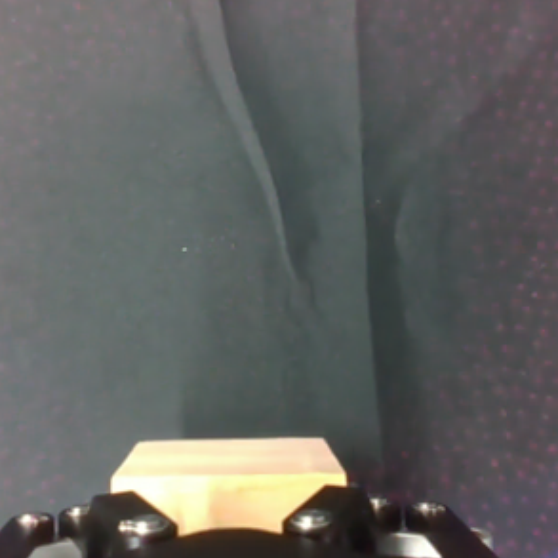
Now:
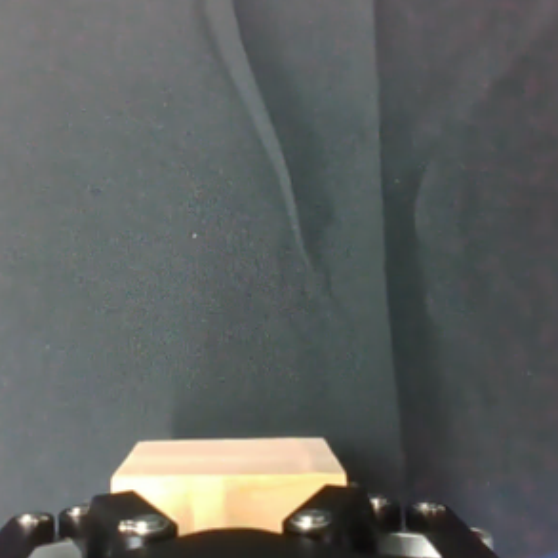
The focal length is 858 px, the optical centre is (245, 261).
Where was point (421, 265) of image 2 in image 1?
[401, 282]
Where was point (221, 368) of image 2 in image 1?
[209, 378]
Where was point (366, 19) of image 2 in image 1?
[350, 52]
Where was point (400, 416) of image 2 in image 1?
[381, 426]
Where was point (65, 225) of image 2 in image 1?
[59, 237]
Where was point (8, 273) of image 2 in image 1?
[1, 282]
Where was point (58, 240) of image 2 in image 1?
[51, 252]
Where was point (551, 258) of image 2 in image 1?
[522, 277]
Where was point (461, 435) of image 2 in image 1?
[440, 445]
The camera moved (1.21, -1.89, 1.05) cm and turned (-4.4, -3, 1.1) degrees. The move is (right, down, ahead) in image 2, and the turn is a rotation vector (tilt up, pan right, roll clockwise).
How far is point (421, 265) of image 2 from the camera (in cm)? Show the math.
In image 1: (401, 282)
Lens distortion: small
With the camera's turn undone = (401, 282) rotated by (4.4, 3, -1.1) degrees = (448, 212)
Disparity in y = 212 - 265 = -53 px
Pixels from centre = 212 - 261 = -49 px
Depth = (focal length × move down - pixels from centre × move ahead) / disparity = (858 × (-1.89) - (-49) × 1.05) / (-53) = (-1621.62 - (-51.45)) / (-53) = -1570.17 / (-53) = 29.6 cm
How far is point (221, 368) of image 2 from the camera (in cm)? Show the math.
In image 1: (209, 378)
Lens distortion: small
With the camera's turn undone = (209, 378) rotated by (4.4, 3, -1.1) degrees = (256, 312)
Disparity in y = 312 - 368 = -56 px
Pixels from centre = 312 - 261 = 51 px
Depth = (focal length × move down - pixels from centre × move ahead) / disparity = (858 × (-1.89) - 51 × 1.05) / (-56) = (-1621.62 - 53.55) / (-56) = -1675.17 / (-56) = 29.9 cm
